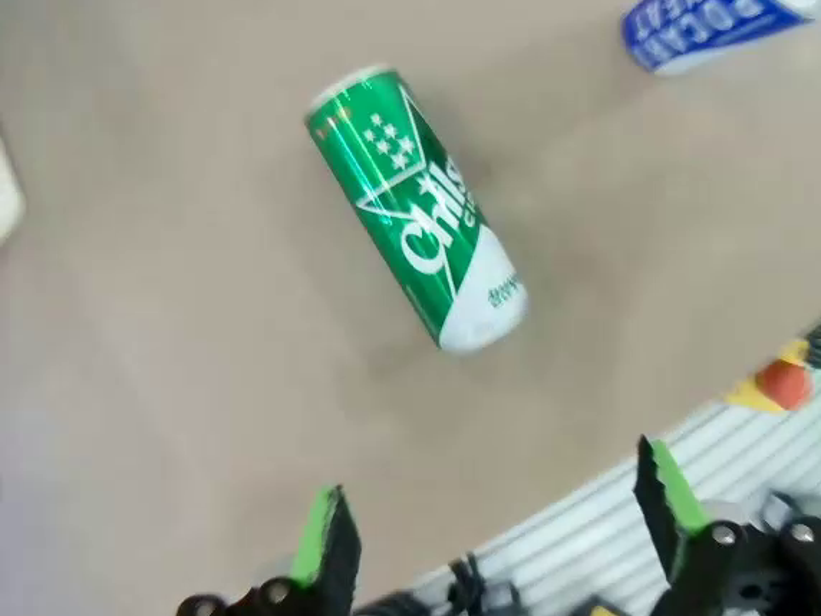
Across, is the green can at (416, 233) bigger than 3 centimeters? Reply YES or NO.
YES
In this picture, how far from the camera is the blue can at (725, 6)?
Approx. 16.5 centimeters
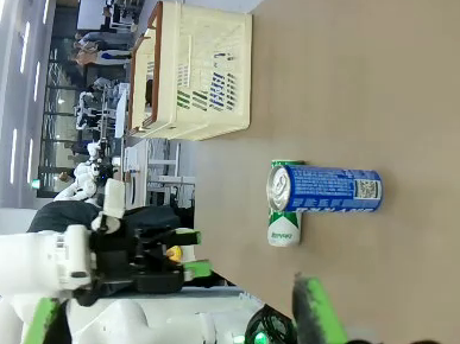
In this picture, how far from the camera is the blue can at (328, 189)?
Approx. 45.3 centimeters
